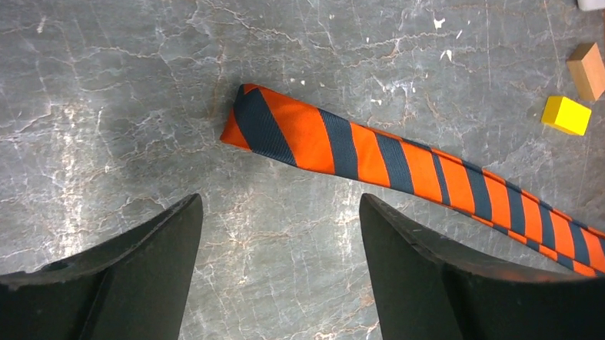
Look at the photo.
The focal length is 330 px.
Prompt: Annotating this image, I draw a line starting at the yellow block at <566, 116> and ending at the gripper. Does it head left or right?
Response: left

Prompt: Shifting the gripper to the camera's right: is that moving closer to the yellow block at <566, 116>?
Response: yes

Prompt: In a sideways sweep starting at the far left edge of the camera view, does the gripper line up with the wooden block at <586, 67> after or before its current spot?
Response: after

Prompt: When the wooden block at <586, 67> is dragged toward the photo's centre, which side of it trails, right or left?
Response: right

